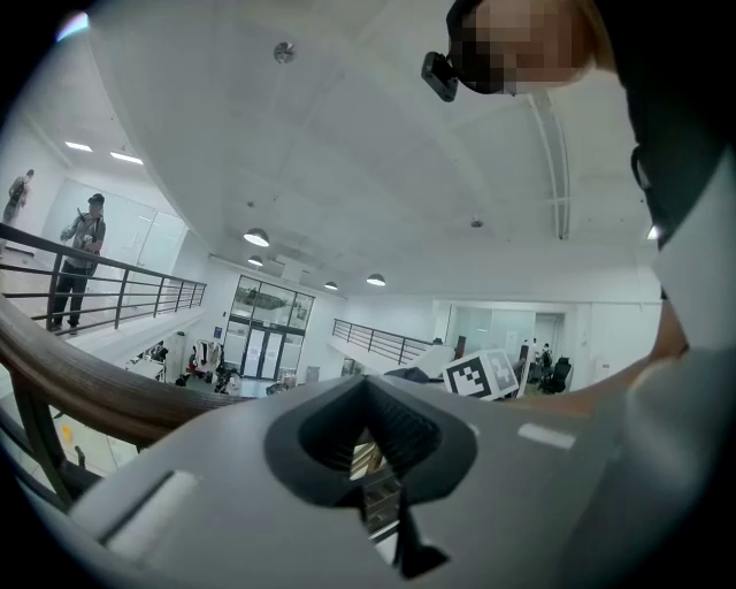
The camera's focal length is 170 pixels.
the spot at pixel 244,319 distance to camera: 567 centimeters
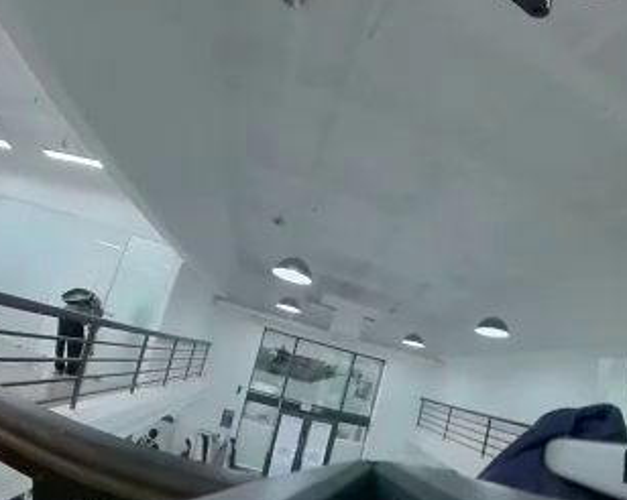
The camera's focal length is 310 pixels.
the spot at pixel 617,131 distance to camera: 166 centimeters
